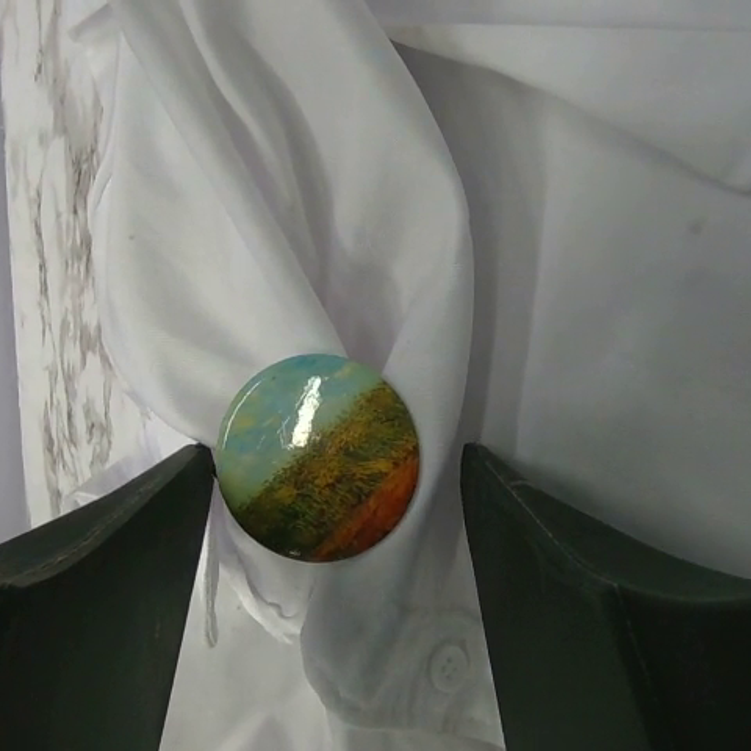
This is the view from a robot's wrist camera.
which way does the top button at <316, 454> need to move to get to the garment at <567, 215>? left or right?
right

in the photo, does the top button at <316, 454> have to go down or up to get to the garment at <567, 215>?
up

